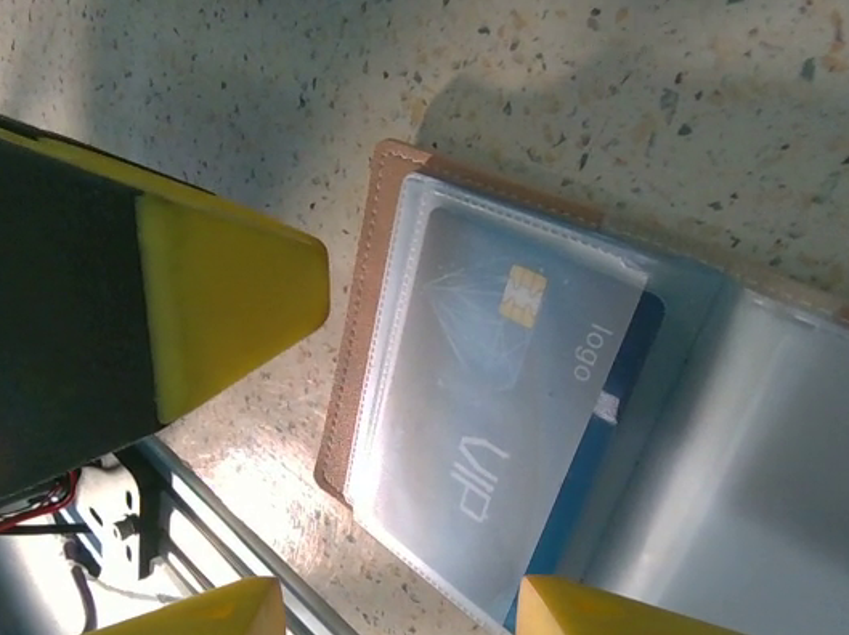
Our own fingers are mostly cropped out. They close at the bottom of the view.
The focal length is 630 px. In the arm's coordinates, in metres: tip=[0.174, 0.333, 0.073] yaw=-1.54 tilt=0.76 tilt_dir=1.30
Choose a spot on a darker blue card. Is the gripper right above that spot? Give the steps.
Darker blue card: at (568, 505)
Going straight down, the gripper lands at: (560, 498)
Error right in the picture ≈ 0.002 m
Error up in the picture ≈ -0.002 m
Picture right, in the arm's axes = (cos(yaw), sin(yaw)) = (cos(-1.54), sin(-1.54)) = (0.031, -1.000)
Picture up, in the arm's axes = (-sin(yaw), cos(yaw)) = (1.000, 0.031)
Move = error right · picture right + error up · picture up = 0.002 · (0.031, -1.000) + (-0.002) · (1.000, 0.031) = (-0.002, -0.002) m
Goal = tip + move = (0.174, 0.333) + (-0.002, -0.002) = (0.172, 0.331) m
Distance to move = √((-0.002)² + (-0.002)²) = 0.003 m
Lined up (within 0.02 m)? 0.003 < 0.02, so yes
